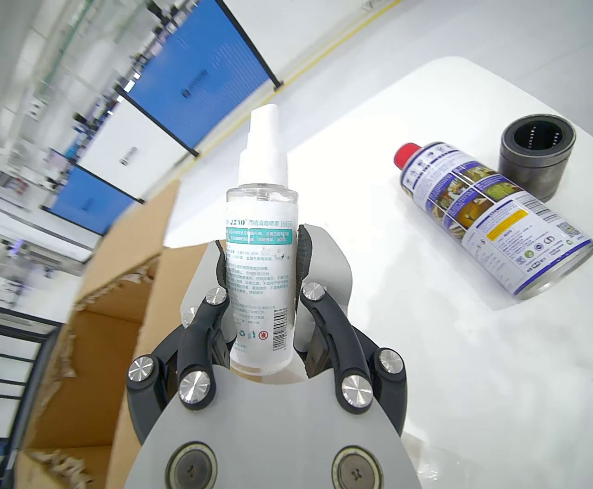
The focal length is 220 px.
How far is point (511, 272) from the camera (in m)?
0.146
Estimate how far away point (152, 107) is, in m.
2.585
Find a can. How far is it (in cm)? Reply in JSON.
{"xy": [491, 218], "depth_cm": 16.2}
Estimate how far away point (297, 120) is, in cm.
199.9
